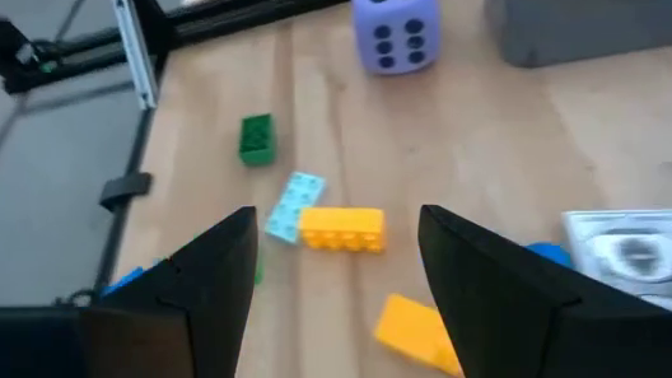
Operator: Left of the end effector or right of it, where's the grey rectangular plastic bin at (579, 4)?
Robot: Right, no doubt.
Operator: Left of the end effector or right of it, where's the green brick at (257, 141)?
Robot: Left, no doubt.
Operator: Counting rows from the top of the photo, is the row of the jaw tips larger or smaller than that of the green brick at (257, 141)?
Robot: The row number is larger for the jaw tips.
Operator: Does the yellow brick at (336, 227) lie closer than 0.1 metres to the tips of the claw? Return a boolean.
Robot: False
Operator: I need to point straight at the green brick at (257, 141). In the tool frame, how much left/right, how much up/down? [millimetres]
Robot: Move 50 millimetres left and 79 millimetres down.
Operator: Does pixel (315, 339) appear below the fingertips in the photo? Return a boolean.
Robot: True.
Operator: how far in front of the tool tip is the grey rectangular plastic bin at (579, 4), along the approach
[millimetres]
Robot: 339 millimetres.
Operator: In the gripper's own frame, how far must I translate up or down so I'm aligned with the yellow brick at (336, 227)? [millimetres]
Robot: It's 109 millimetres down in the gripper's frame.
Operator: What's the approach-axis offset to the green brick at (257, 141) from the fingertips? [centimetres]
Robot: 28.9 centimetres more.
